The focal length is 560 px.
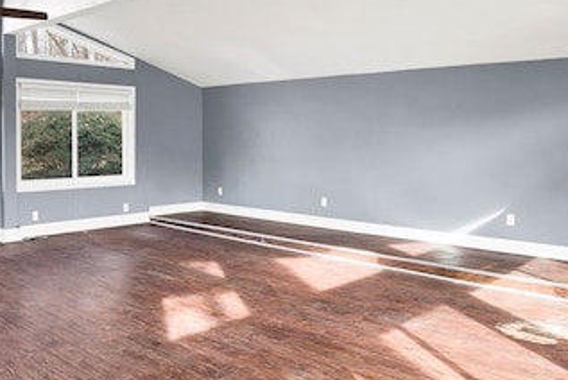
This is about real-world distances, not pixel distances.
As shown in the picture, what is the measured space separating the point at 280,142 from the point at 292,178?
56cm

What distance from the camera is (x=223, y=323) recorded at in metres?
4.12

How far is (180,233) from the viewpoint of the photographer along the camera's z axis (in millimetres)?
7426

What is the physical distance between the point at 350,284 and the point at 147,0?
367cm

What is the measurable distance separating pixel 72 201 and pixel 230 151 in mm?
2644

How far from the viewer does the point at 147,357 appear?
3.48m

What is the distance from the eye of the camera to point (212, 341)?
12.4ft

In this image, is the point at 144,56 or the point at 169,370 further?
the point at 144,56

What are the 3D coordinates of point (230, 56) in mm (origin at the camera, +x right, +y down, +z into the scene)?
(-741, -1817, 7375)

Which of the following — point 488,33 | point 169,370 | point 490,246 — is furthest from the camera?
point 490,246

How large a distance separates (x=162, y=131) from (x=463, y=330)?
571 centimetres

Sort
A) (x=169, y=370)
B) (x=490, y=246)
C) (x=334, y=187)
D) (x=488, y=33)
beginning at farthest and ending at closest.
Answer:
(x=334, y=187) → (x=490, y=246) → (x=488, y=33) → (x=169, y=370)

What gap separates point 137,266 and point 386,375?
10.2ft

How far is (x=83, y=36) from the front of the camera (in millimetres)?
7410

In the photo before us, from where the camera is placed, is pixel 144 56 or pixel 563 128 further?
pixel 144 56

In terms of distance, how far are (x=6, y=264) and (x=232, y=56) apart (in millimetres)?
3825

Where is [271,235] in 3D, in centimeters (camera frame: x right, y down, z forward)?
(-20, 57, 734)

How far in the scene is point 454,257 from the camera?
626 centimetres

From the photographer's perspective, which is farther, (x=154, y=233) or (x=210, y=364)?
(x=154, y=233)

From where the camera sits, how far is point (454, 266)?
5.86 m

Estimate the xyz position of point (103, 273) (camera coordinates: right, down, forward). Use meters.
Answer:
(-1.79, 0.81, 5.39)

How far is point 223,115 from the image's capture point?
892 centimetres

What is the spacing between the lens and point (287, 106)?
26.7ft
